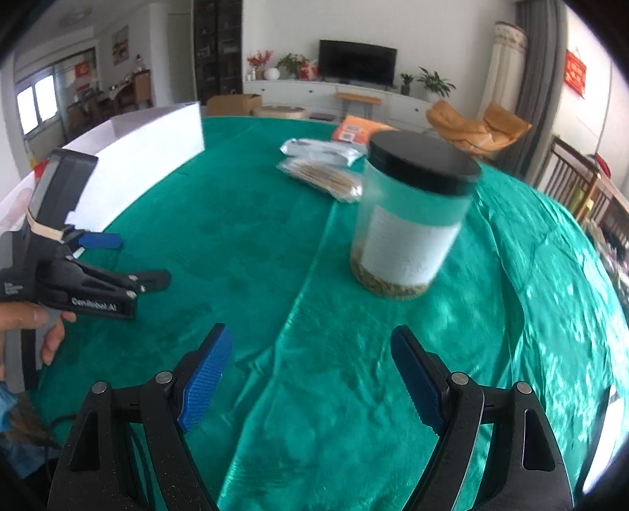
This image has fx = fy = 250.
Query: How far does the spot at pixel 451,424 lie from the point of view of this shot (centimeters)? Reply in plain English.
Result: The spot at pixel 451,424 sits 5.0 centimeters from the camera.
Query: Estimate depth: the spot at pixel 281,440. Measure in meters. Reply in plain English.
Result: The spot at pixel 281,440 has a depth from the camera of 0.112 meters.
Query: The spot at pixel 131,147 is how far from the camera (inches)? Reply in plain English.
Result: In this image, the depth of the spot at pixel 131,147 is roughly 9.8 inches.
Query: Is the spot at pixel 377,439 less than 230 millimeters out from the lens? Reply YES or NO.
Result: YES
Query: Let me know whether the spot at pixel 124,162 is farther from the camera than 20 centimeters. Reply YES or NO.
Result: YES
